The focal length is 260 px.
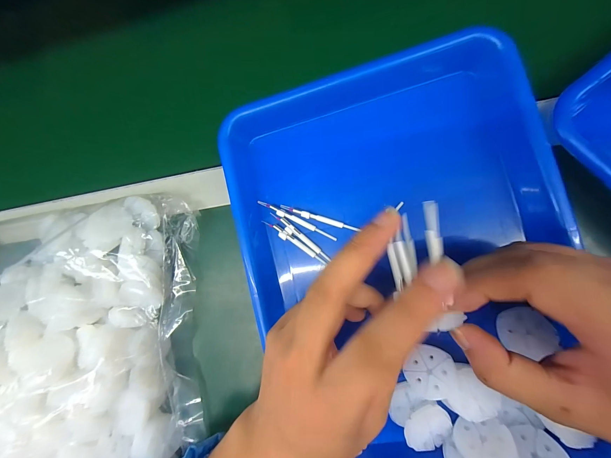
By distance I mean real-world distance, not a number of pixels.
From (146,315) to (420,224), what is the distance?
0.890 feet

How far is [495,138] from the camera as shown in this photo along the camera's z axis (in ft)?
0.683

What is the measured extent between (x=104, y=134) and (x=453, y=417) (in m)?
1.291

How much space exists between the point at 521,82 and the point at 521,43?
27.31 inches

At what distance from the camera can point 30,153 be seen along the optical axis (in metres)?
0.874

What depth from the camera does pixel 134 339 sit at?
0.783 ft

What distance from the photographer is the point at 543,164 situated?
0.189 meters

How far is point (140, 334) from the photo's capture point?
0.240 m

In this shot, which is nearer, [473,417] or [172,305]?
[473,417]

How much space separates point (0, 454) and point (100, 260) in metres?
0.177

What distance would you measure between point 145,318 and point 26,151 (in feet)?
3.461

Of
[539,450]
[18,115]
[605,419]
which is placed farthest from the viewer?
[18,115]

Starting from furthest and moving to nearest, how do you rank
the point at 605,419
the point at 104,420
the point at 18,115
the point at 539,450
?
the point at 18,115, the point at 104,420, the point at 539,450, the point at 605,419

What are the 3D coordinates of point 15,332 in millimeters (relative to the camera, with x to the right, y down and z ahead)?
(-269, 96, 239)

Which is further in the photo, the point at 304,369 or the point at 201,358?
the point at 201,358

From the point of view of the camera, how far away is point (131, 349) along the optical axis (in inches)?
9.38

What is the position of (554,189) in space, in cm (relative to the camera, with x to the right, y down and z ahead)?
(17.9, -2.8, 18.6)

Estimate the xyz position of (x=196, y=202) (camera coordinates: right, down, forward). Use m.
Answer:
(-0.112, -0.027, 0.265)

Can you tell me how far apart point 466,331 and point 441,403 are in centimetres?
10.6

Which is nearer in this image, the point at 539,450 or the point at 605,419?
the point at 605,419

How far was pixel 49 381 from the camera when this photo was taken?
214 mm

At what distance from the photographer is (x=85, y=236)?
0.830 feet

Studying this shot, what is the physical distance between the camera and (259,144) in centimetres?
25.7
